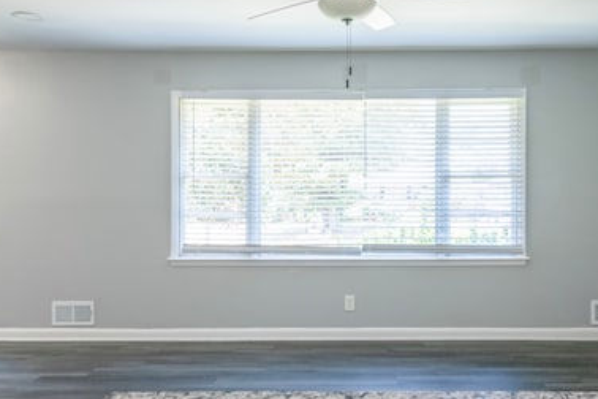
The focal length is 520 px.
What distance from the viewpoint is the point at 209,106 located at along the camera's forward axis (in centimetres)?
462

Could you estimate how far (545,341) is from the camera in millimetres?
4300

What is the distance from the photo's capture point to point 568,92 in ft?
13.9

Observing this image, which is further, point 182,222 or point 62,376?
point 182,222

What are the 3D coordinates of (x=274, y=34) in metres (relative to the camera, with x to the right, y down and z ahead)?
(-0.18, -1.25, 3.91)

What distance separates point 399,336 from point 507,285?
1.01 metres

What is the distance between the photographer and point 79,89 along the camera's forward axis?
4.64 m

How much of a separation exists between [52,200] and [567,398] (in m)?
4.52

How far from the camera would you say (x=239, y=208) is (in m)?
4.64

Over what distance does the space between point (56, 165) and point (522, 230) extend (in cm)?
405

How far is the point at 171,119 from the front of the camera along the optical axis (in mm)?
4584

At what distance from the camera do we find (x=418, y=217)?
4485 mm

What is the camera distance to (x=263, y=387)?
11.6 ft

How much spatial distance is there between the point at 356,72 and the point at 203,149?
4.91 ft

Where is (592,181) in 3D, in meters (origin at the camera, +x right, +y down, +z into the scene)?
(2.50, -0.15, 4.25)

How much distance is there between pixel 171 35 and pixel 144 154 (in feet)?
3.62

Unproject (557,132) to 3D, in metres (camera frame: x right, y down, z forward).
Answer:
(2.21, -0.57, 4.26)

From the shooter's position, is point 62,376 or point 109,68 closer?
point 62,376

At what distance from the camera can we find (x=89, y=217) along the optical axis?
4682 mm

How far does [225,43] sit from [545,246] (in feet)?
10.4
